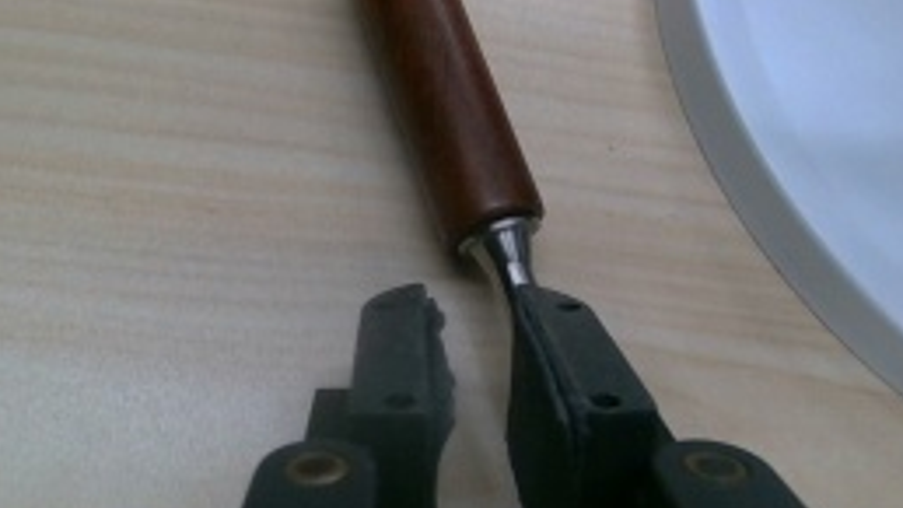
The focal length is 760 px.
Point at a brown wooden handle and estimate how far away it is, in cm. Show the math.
Location: (435, 75)
Edges: (388, 69), (473, 38)
Size in the image = √((473 − 388)² + (69 − 38)²) = 90 px
Real size ≈ 1.6 cm
Distance = focal length × real size ÷ size in the image = 760 × 1.6 ÷ 90 = 13.5 cm
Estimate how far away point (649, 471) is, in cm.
7.3
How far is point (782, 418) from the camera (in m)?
0.137
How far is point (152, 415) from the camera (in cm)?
11.9
